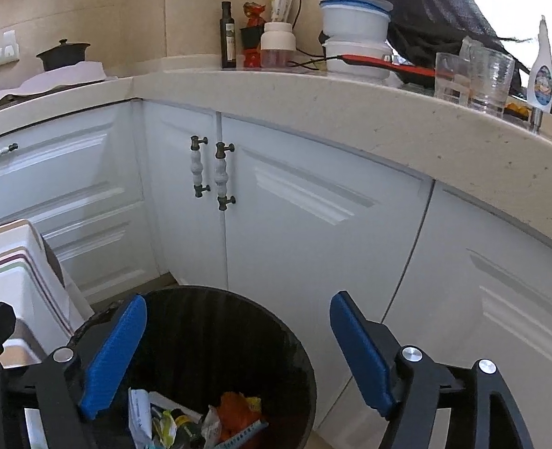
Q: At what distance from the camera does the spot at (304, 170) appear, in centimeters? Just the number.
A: 34.6
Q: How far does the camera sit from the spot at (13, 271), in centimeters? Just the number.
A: 23.6
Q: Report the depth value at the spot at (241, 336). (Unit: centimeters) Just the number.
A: 34.6
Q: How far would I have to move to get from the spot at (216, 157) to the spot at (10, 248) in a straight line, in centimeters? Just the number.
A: 34.3
